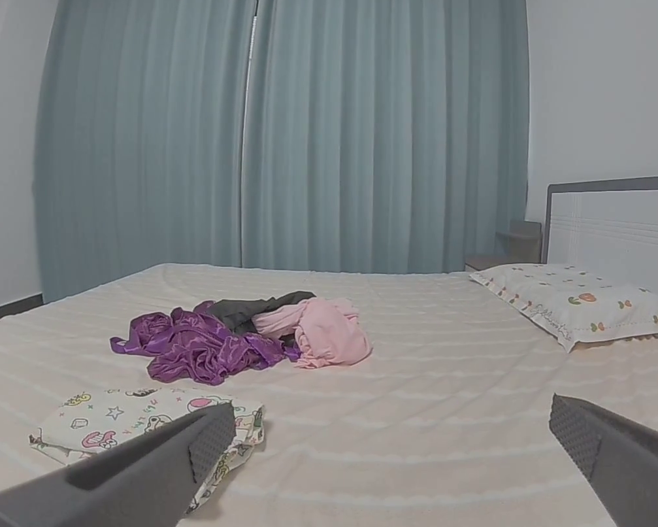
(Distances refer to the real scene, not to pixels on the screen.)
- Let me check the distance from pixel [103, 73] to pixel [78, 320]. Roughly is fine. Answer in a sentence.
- The direct distance between pixel [103, 73] and pixel [78, 320] works out to 1845 mm.
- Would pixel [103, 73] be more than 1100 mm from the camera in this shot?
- Yes.
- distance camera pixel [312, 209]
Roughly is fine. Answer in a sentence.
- The depth at pixel [312, 209] is 1855 mm.
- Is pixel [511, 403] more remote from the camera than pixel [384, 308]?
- No.
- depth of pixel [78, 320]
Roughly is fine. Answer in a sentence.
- The camera sees pixel [78, 320] at a depth of 881 mm.
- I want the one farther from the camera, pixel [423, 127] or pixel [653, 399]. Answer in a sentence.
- Of pixel [423, 127] and pixel [653, 399], the one sitting further away is pixel [423, 127].
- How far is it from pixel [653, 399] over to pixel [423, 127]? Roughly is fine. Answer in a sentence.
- A string stretched from pixel [653, 399] to pixel [423, 127] would measure 1645 mm.
